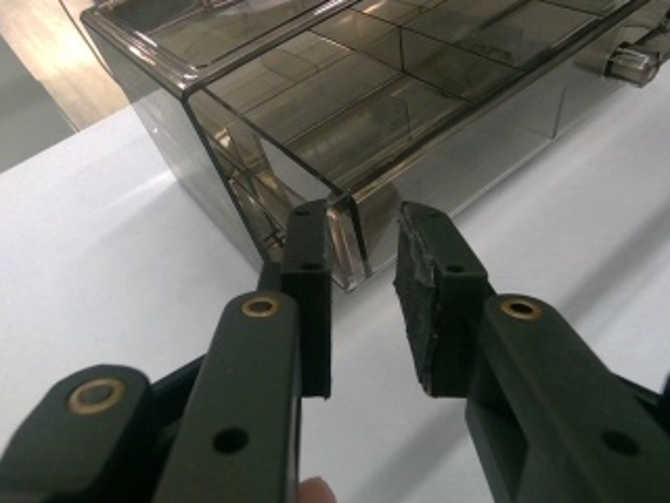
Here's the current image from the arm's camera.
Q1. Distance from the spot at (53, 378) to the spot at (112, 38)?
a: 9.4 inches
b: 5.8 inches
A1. b

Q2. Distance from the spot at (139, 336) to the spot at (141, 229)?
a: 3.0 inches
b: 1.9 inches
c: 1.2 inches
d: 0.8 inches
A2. a

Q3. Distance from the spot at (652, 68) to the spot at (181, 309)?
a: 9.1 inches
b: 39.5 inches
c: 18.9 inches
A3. a

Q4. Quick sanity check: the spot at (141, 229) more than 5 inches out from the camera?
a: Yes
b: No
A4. a

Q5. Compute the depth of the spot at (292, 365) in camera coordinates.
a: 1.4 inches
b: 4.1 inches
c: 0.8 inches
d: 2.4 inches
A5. d

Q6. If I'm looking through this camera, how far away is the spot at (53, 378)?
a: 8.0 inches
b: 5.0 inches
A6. a

